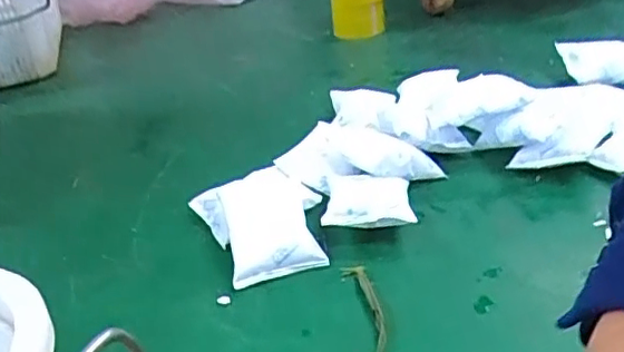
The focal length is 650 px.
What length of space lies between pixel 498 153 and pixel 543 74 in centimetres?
41.3

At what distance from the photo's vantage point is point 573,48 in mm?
1204

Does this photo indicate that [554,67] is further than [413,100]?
Yes

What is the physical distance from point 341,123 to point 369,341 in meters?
0.466

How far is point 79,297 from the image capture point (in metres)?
0.805

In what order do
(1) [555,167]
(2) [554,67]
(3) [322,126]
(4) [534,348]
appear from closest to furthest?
(4) [534,348] → (1) [555,167] → (3) [322,126] → (2) [554,67]

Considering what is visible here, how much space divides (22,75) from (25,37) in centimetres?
10.4

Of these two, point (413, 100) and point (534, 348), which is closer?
point (534, 348)

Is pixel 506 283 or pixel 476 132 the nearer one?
pixel 506 283

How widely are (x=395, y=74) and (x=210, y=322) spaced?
78.9cm

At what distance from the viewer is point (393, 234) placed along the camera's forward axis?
0.861m

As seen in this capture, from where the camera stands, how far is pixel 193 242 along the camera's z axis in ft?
3.037

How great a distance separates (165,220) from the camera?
101.6 cm

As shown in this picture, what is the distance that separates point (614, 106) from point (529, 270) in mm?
376

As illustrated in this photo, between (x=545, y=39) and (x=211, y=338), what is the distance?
40.76 inches

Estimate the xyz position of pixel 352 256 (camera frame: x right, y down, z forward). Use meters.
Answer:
(0.053, 0.106, 0.853)

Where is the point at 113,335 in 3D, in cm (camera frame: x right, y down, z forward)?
(-11.9, 9.5, 38.7)

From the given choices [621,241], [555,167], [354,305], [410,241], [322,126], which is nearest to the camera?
[621,241]

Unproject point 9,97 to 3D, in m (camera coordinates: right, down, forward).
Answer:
(-0.701, -0.182, 1.506)

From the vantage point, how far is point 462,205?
3.033 ft

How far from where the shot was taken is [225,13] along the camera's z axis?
5.419 ft

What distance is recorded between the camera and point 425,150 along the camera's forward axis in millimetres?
1007

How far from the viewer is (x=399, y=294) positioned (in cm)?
78.2
